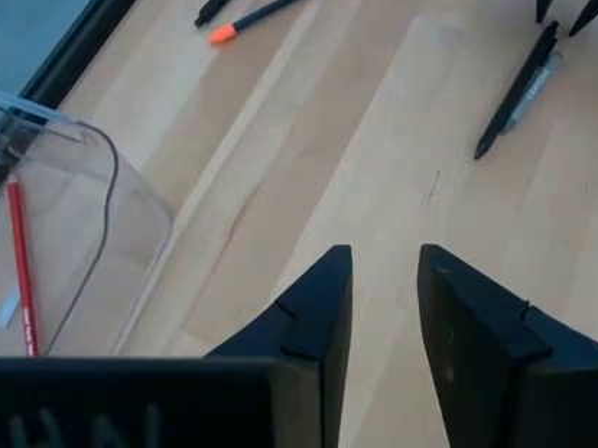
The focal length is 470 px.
- What's the horizontal offset of the red crayon located at column 20, row 259 from the tool tip in this view? Measure in cm.
- Left: 25.3 cm.
- What's the depth of the red crayon located at column 20, row 259 in this frame? Measure in cm.
- About 34.9 cm.
